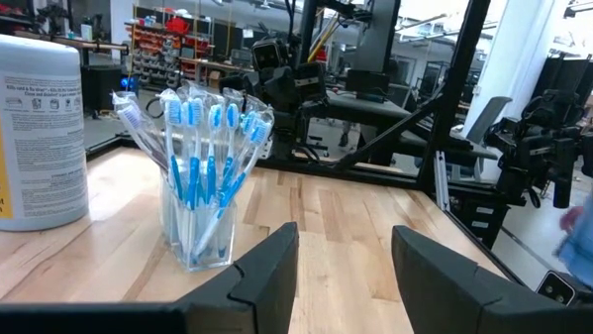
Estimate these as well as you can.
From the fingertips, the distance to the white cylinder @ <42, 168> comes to 34.6cm.
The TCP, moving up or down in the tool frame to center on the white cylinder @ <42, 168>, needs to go 3.9cm down.
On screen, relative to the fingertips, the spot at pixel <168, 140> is higher.
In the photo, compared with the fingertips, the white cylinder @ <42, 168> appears higher.
